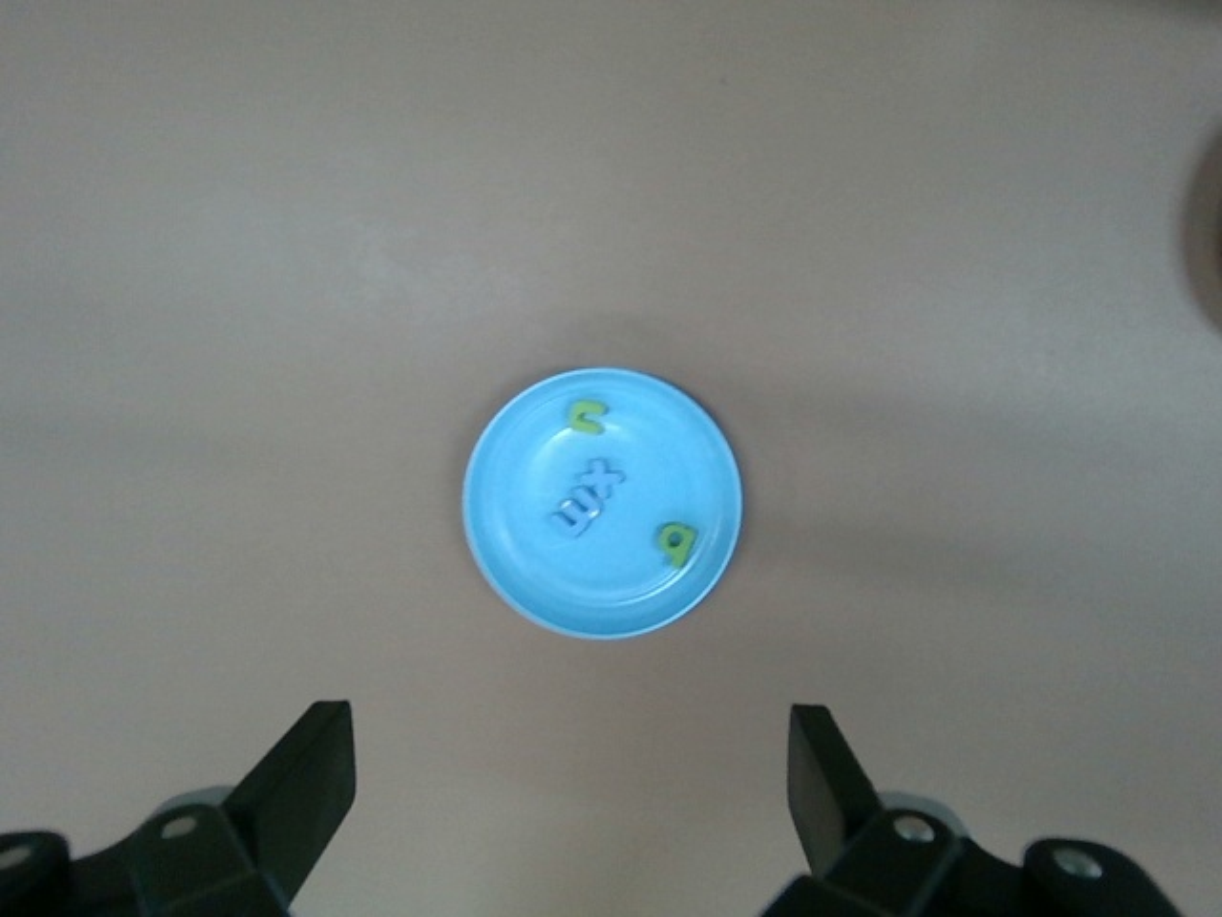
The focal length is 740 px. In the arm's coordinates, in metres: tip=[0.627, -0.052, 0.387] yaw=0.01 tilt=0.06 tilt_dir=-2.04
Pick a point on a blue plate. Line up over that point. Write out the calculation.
Blue plate: at (604, 488)
Where the gripper would land: (616, 479)
Offset right in the picture ≈ -0.009 m
Offset up in the picture ≈ -0.006 m
Picture right, in the arm's axes = (cos(yaw), sin(yaw)) = (cos(0.01), sin(0.01)) = (1.000, 0.010)
Picture up, in the arm's axes = (-sin(yaw), cos(yaw)) = (-0.010, 1.000)
Move = offset right × picture right + offset up × picture up = -0.009 × (1.000, 0.010) + (-0.006) × (-0.010, 1.000) = (-0.009, -0.006) m
Goal = tip + move = (0.627, -0.052) + (-0.009, -0.006) = (0.618, -0.058) m
Length of the move = √((-0.009)² + (-0.006)²) = 0.011 m
Lined up before moving (within 0.02 m)? 0.011 < 0.02, so yes
